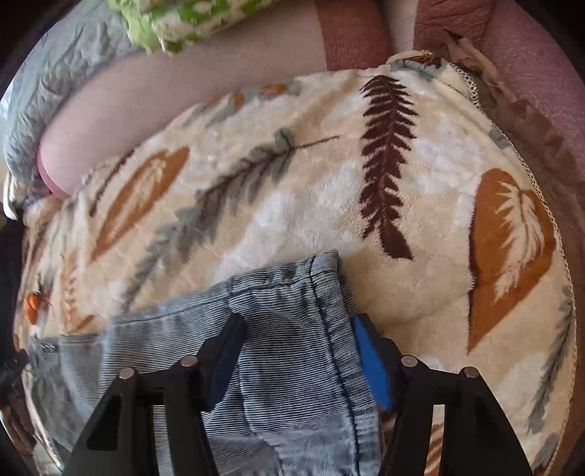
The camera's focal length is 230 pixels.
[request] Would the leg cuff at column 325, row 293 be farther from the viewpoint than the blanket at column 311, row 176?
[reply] no
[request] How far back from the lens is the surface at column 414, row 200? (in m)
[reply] I'd estimate 0.136 m.
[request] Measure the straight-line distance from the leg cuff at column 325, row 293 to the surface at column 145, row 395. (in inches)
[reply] Close to 3.8 in.
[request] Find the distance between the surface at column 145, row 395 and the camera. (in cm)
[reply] I'd estimate 5.6 cm.
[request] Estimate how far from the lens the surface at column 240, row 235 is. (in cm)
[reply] Approximately 14.9 cm.
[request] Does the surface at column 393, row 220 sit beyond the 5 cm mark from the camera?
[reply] yes
